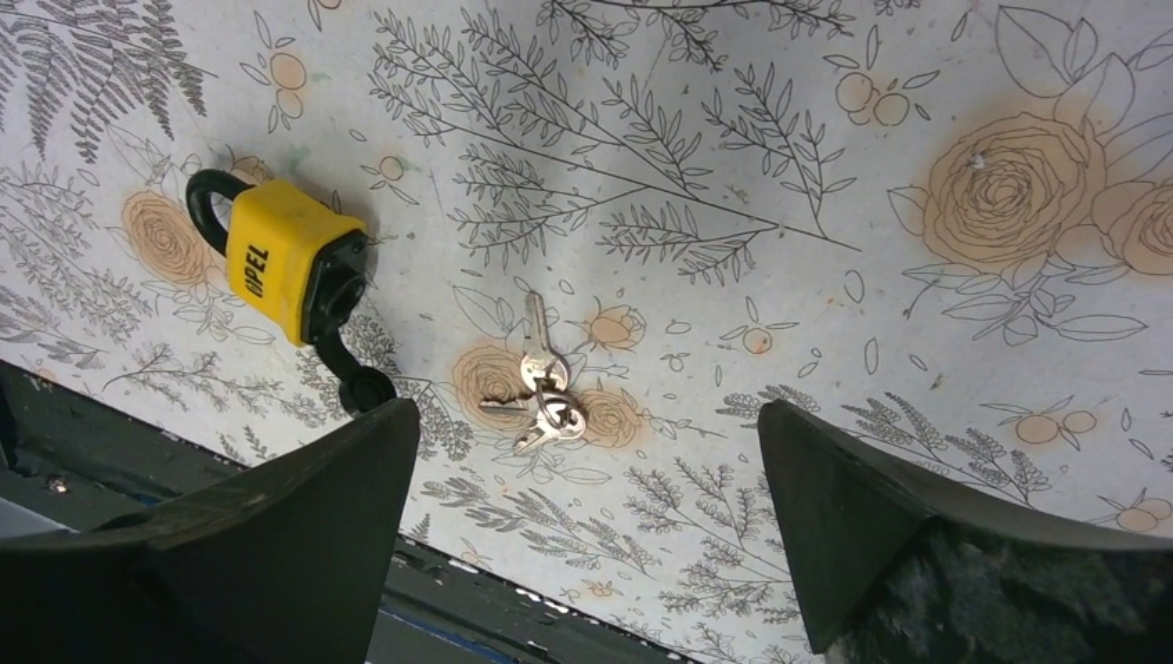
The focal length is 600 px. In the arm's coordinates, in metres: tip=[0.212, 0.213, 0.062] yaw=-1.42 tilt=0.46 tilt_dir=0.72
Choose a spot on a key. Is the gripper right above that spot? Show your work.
Key: pixel (544, 365)
Spot straight below the gripper: (636, 312)
Gap right in the picture: about -0.033 m
Gap up in the picture: about -0.025 m
Picture right, in the arm's axes = (cos(yaw), sin(yaw)) = (cos(-1.42), sin(-1.42)) = (0.150, -0.989)
Picture up, in the arm's axes = (-sin(yaw), cos(yaw)) = (0.989, 0.150)
Move = gap right * picture right + gap up * picture up = -0.033 * (0.150, -0.989) + (-0.025) * (0.989, 0.150) = (-0.030, 0.029) m
Goal = tip + move = (0.212, 0.213) + (-0.030, 0.029) = (0.182, 0.242) m
Distance to move = sqrt((-0.030)^2 + 0.029^2) = 0.042 m
Lined up (within 0.02 m)? 0.042 >= 0.02, so no
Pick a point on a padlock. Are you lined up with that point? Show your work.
Padlock: pixel (291, 245)
Spot straight below the gripper: (636, 312)
Gap right in the picture: about -0.103 m
Gap up in the picture: about 0.026 m
Picture right, in the arm's axes = (cos(yaw), sin(yaw)) = (cos(-1.42), sin(-1.42)) = (0.150, -0.989)
Picture up, in the arm's axes = (-sin(yaw), cos(yaw)) = (0.989, 0.150)
Move = gap right * picture right + gap up * picture up = -0.103 * (0.150, -0.989) + 0.026 * (0.989, 0.150) = (0.010, 0.106) m
Goal = tip + move = (0.212, 0.213) + (0.010, 0.106) = (0.222, 0.319) m
Distance to move = sqrt(0.010^2 + 0.106^2) = 0.106 m
Lined up (within 0.02 m)? 0.106 >= 0.02, so no
